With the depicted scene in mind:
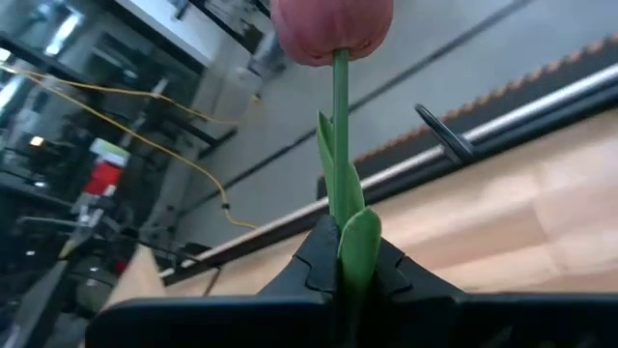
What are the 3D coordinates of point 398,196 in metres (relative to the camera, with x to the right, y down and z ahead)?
(0.100, 0.026, 0.375)

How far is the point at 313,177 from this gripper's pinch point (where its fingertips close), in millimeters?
1860

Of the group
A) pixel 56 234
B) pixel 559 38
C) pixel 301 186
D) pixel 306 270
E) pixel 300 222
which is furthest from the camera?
pixel 56 234

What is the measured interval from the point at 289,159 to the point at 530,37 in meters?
1.537

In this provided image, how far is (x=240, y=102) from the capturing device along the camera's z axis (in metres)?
3.504

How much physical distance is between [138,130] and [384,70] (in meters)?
2.047

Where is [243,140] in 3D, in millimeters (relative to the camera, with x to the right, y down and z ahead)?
(-679, -327, 2982)

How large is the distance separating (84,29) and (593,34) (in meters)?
4.608

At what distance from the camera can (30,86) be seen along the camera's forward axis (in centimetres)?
319.0

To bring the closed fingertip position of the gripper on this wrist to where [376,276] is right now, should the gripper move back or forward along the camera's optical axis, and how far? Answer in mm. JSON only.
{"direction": "back", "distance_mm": 42}

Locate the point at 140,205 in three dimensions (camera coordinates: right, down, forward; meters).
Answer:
(-2.069, 0.360, 3.683)

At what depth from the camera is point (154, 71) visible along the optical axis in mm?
4048

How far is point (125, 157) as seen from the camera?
2.327 metres

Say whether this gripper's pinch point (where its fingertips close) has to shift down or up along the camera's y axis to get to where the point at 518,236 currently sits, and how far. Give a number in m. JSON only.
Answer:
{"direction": "down", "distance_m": 0.034}

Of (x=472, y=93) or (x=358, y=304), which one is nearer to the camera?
(x=358, y=304)

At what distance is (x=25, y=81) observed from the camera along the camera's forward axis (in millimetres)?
3161

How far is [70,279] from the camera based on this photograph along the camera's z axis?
3.333 ft

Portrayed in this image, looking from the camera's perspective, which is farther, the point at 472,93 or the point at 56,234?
the point at 56,234

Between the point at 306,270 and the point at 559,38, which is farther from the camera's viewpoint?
the point at 559,38

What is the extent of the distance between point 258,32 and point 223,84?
39.64 inches

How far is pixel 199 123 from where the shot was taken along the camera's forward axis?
4162mm

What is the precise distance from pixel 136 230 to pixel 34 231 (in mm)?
863

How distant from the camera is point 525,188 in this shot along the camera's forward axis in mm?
281

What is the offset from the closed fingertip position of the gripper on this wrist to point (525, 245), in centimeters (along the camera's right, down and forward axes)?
(16.6, 4.0, 15.1)

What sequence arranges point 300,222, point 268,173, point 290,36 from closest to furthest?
point 290,36 < point 300,222 < point 268,173

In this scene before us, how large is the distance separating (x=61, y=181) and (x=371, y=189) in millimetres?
3972

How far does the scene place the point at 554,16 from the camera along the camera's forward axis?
132.2 centimetres
